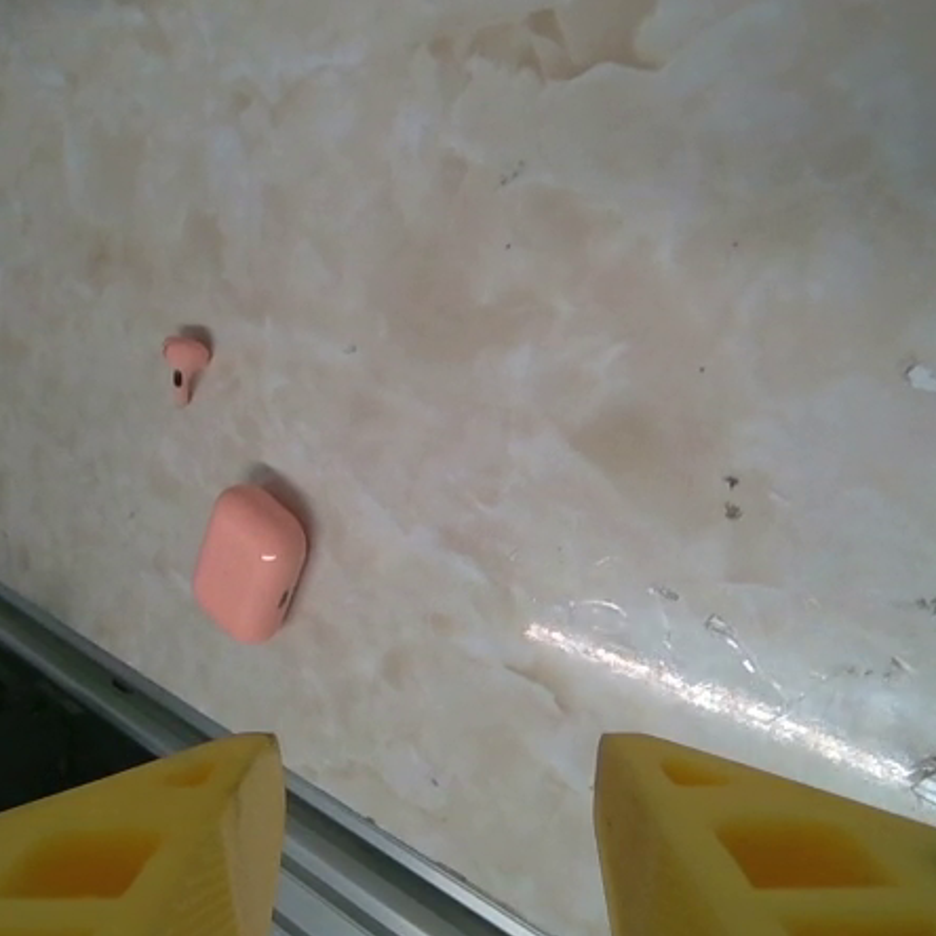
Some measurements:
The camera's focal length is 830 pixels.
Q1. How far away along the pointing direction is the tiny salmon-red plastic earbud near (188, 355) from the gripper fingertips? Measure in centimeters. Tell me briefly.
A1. About 25.4 cm along the axis.

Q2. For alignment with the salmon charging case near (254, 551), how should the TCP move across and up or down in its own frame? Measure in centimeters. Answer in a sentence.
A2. To center the salmon charging case near (254, 551) on the tool axis, the gripper moves 6.7 cm left and 9.3 cm down.

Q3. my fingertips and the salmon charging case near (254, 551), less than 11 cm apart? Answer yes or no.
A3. no

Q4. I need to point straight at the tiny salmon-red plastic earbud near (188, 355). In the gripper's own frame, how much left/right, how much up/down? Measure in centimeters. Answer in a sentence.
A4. It's 10.0 cm left and 3.6 cm down in the gripper's frame.

